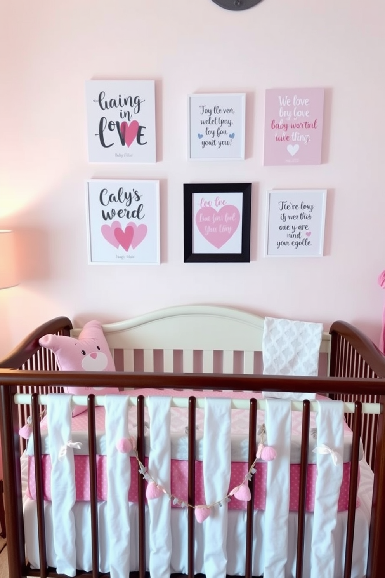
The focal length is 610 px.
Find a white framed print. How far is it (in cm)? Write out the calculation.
Pixel: (123, 222)
Endpoints: (119, 180), (127, 264)
Size in the image = √((127 - 119)² + (264 - 180)²) = 84 px
Physical size ≈ 41.2 cm
Depth = focal length × physical size / size in the image = 610 × 41.2 / 84 = 299.2 cm
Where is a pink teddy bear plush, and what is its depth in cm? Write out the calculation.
Pixel: (82, 356)
Endpoints: (72, 337), (102, 395)
Size in the image = √((102 - 72)² + (395 - 337)²) = 65 px
Physical size ≈ 29.3 cm
Depth = focal length × physical size / size in the image = 610 × 29.3 / 65 = 275.0 cm
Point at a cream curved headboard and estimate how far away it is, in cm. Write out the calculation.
Pixel: (191, 340)
Endpoints: (71, 333), (329, 340)
Size in the image = √((329 - 71)² + (340 - 333)²) = 258 px
Physical size ≈ 127.7 cm
Depth = focal length × physical size / size in the image = 610 × 127.7 / 258 = 301.9 cm
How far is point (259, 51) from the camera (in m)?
2.80
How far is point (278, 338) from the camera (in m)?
2.91
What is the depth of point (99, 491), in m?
2.25
